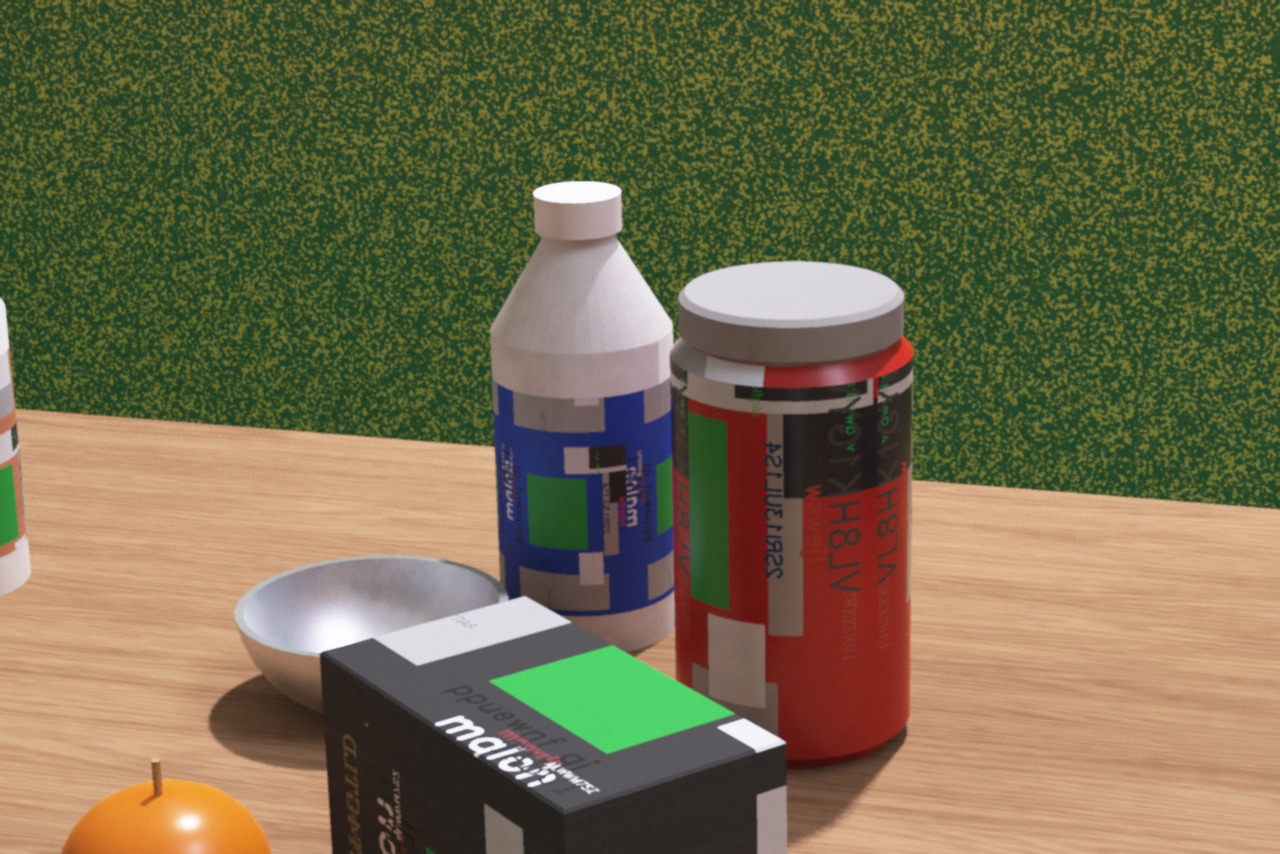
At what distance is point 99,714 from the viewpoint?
37.33 inches

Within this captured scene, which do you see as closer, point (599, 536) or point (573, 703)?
point (573, 703)

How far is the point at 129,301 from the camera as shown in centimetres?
149.8

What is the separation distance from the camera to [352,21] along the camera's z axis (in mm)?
1410

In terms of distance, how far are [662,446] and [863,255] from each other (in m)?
0.41

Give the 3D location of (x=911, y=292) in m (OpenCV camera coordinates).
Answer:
(0.132, -0.065, 1.369)

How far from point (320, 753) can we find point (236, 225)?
0.60 meters

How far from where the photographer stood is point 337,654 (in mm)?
788

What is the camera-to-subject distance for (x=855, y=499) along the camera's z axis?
2.840ft

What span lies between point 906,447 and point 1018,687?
0.12m

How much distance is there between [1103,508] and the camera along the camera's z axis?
1115mm

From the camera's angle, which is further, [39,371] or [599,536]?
[39,371]

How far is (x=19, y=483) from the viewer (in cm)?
105.7

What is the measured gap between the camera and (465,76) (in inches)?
55.19

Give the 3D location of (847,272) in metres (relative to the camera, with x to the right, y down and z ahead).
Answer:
(0.066, -0.049, 0.897)

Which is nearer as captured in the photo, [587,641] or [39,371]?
[587,641]

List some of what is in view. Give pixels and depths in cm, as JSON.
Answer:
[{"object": "bottle", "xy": [585, 426], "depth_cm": 95.9}]

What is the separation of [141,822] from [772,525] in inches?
8.69
